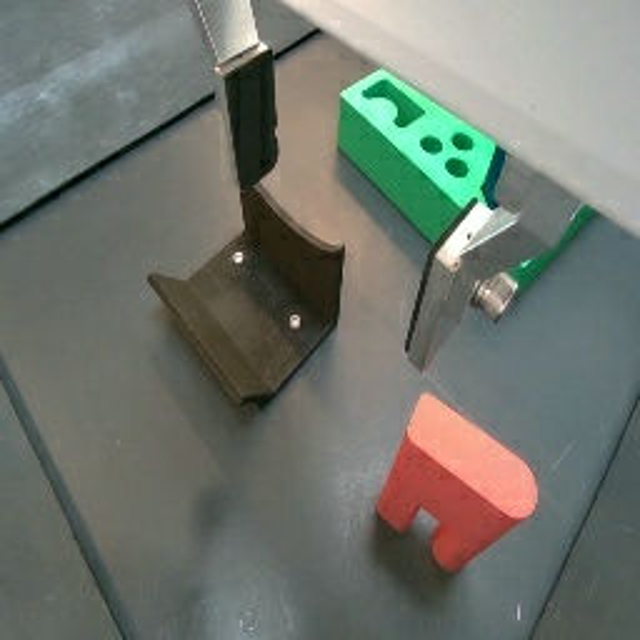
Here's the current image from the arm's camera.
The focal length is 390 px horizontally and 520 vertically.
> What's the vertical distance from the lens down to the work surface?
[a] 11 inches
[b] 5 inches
a
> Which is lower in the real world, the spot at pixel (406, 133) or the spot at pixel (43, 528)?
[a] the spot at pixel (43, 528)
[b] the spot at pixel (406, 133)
a
